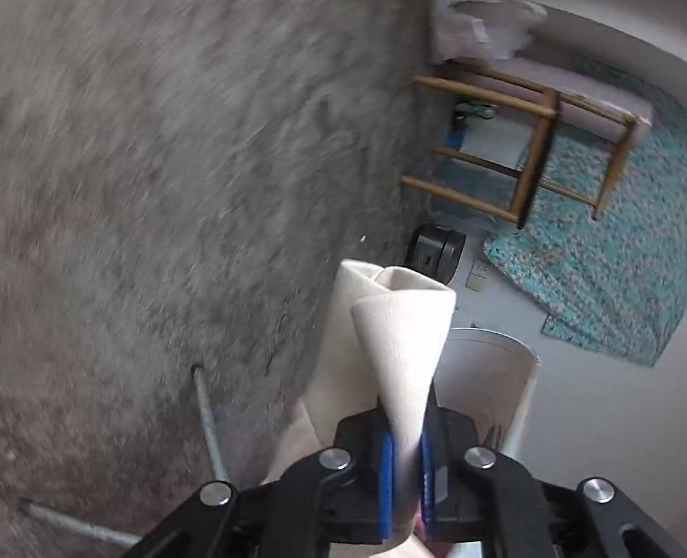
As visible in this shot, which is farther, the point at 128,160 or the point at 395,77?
the point at 395,77

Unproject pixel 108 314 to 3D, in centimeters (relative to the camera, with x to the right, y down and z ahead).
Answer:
(-29.7, 4.1, 41.0)

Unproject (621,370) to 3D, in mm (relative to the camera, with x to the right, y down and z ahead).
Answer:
(1533, 510, 1666)

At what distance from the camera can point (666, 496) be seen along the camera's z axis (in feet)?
5.72

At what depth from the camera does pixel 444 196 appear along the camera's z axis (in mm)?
1187

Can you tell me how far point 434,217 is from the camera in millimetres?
1666

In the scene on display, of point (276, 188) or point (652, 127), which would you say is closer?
point (276, 188)

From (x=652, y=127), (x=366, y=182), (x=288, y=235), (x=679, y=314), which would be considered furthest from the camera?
(x=679, y=314)

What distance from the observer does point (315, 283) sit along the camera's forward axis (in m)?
0.96

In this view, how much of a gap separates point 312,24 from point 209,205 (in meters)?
0.33

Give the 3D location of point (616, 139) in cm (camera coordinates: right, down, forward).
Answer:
(106.1, -58.2, 115.4)

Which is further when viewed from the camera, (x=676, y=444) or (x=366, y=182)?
(x=676, y=444)

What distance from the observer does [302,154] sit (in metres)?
0.68

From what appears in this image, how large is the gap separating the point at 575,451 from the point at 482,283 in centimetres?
138.8

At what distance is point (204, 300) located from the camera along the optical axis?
58.8 centimetres

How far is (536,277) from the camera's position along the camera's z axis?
171.4 centimetres

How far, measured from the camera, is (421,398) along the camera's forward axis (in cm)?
8.8

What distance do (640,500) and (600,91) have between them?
2875 millimetres

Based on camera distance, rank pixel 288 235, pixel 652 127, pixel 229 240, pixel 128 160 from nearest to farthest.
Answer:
pixel 128 160 < pixel 229 240 < pixel 288 235 < pixel 652 127

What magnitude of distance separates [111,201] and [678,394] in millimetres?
2606

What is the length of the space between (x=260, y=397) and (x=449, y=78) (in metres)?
1.22

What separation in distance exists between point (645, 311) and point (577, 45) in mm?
1353

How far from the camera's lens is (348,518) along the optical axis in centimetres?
6.3
